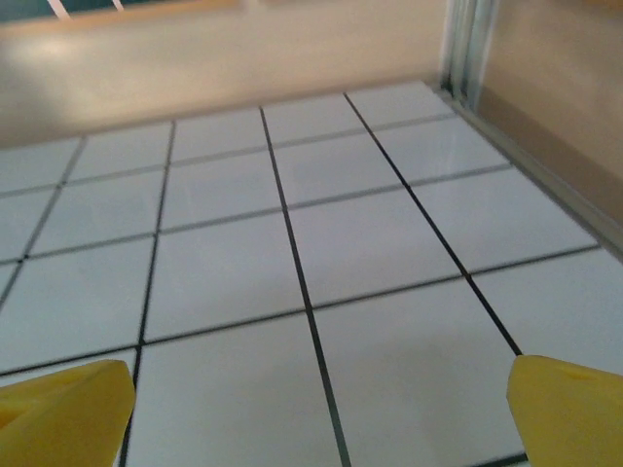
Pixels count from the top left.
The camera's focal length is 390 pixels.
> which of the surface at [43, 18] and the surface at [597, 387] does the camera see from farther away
the surface at [43, 18]
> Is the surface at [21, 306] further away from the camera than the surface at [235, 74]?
no
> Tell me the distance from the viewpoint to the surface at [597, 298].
around 8.6 inches
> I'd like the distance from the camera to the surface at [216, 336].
around 8.7 inches
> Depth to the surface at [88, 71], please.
around 16.4 inches
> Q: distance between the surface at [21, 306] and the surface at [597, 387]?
around 12.0 inches
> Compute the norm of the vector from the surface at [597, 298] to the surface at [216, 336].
around 8.7 inches
